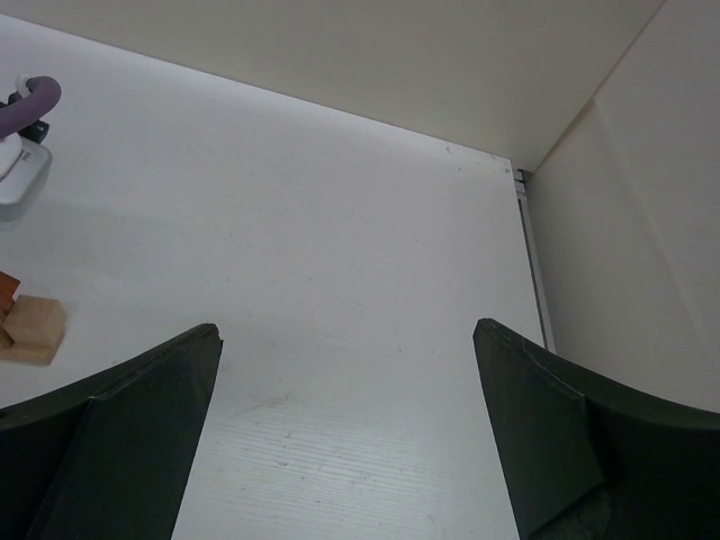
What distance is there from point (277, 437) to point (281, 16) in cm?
50.7

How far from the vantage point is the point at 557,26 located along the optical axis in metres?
0.545

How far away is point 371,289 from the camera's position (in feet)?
1.642

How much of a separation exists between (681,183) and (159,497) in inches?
20.30

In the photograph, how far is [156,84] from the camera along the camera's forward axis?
59.8 cm

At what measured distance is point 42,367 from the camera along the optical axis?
0.367 m

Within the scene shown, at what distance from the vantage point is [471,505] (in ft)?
1.291

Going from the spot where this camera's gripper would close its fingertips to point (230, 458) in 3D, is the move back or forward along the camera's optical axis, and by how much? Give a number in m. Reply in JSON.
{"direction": "forward", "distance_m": 0.217}

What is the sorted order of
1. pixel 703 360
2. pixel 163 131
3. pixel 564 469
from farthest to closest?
pixel 163 131 → pixel 703 360 → pixel 564 469

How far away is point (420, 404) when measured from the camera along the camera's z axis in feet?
1.434

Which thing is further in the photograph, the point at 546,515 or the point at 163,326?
the point at 163,326

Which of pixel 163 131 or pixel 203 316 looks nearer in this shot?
pixel 203 316

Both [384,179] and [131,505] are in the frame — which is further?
[384,179]

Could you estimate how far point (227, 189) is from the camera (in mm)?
528

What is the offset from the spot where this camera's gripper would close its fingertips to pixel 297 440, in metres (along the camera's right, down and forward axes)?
(-0.051, 0.127, 0.239)

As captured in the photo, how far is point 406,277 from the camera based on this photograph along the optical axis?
0.523m

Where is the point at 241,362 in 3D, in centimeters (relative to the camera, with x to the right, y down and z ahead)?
(-11.3, 8.3, 41.4)

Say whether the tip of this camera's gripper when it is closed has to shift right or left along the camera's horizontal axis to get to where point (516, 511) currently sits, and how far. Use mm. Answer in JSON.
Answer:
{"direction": "right", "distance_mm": 45}

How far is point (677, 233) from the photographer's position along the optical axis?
42.8 centimetres

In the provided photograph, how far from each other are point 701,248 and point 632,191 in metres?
0.122

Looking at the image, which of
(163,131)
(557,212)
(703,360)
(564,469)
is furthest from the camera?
(557,212)

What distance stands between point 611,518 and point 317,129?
621 millimetres

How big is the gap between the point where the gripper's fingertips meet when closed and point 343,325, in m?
0.318

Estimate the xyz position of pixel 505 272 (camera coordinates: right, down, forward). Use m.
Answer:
(0.184, -0.001, 0.571)

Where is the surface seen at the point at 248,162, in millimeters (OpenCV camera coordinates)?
(-144, -140, 561)

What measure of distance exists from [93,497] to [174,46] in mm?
673

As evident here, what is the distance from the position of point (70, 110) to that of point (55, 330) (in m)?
0.313
